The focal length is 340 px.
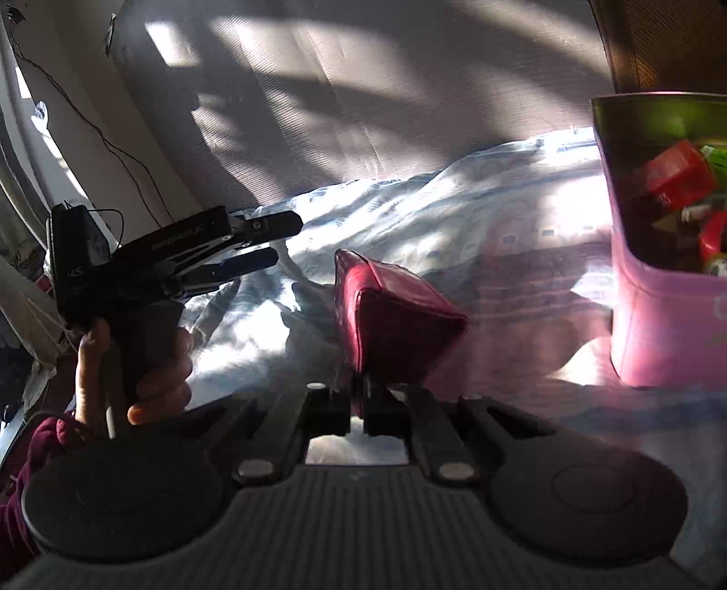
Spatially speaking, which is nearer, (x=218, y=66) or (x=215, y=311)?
(x=215, y=311)

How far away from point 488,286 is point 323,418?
0.569 ft

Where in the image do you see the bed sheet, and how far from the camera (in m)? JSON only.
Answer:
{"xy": [454, 218], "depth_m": 0.317}

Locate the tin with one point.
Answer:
(658, 317)

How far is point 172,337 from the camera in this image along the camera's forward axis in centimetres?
19.7

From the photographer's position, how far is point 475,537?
0.039 m

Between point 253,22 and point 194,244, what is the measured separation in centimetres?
40.7

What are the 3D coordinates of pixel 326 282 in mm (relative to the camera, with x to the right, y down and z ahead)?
(-29, -9, 318)

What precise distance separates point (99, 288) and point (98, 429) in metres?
0.086

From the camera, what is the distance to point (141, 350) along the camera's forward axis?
17.7 centimetres

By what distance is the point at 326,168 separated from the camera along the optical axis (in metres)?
0.505

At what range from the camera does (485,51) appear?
30.0cm

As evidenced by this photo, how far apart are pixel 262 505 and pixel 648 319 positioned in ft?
0.527

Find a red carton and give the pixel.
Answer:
(679, 174)

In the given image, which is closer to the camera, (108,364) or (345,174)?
(108,364)

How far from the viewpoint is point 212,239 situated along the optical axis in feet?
0.524

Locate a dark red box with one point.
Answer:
(395, 312)

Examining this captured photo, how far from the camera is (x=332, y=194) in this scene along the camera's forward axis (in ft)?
1.615

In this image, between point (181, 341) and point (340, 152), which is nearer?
point (181, 341)

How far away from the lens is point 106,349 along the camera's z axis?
0.160m

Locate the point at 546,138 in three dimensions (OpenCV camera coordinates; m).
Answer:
(0.233, -0.190, 0.340)
